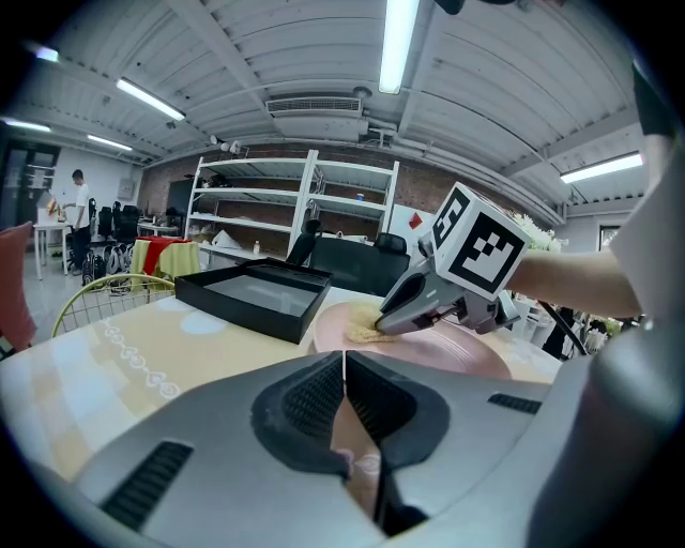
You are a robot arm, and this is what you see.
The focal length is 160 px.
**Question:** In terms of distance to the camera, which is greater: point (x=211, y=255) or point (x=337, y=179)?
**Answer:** point (x=211, y=255)

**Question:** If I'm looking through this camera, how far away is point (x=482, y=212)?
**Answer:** 0.09 m

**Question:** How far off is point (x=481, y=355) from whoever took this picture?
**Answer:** 0.18 m

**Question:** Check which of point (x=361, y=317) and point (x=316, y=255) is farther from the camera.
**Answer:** point (x=316, y=255)

